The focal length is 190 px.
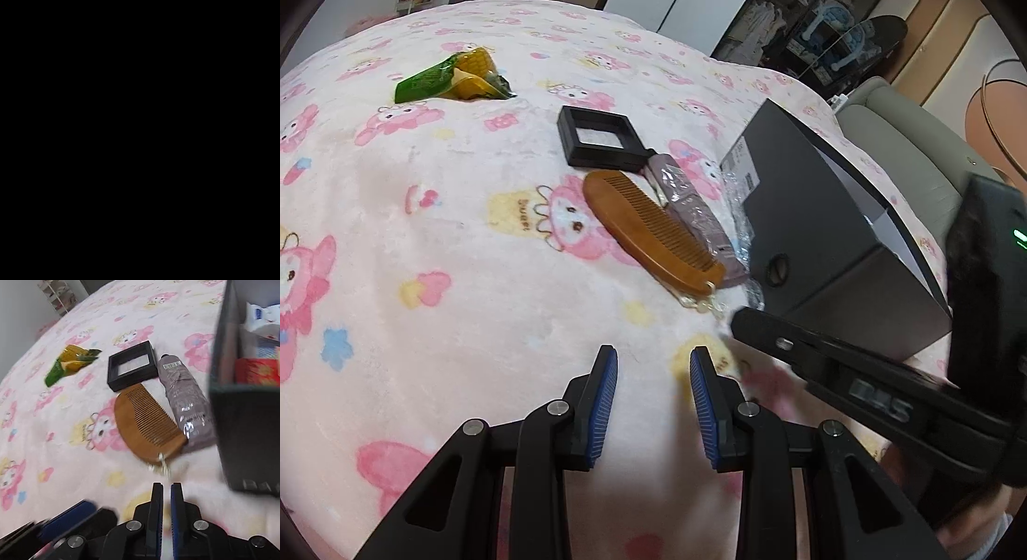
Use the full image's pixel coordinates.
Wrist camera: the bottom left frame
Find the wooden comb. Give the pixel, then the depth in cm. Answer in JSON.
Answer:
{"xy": [145, 425], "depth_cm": 18.5}

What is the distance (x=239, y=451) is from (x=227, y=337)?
0.065 m

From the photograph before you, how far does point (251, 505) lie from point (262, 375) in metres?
0.101

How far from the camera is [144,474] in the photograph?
0.159m

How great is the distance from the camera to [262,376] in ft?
0.399

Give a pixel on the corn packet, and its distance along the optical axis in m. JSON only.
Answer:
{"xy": [67, 364], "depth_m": 0.342}

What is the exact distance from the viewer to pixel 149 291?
1.754 feet

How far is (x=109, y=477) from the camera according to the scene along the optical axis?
172 millimetres

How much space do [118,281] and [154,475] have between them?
1.210 meters

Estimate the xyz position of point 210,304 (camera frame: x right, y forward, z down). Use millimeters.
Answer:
(130, 306, -235)

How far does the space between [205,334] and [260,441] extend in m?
0.229

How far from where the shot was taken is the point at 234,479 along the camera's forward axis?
110 millimetres

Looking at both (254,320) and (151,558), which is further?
(254,320)

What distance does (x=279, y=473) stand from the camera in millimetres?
79

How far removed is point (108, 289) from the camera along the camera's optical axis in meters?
0.886

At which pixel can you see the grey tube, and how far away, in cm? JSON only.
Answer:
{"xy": [185, 401], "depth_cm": 17.7}

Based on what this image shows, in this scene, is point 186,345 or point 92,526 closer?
point 92,526

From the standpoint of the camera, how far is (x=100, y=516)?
119 millimetres

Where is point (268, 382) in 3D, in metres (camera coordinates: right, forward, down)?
(0.094, 0.115, -0.031)
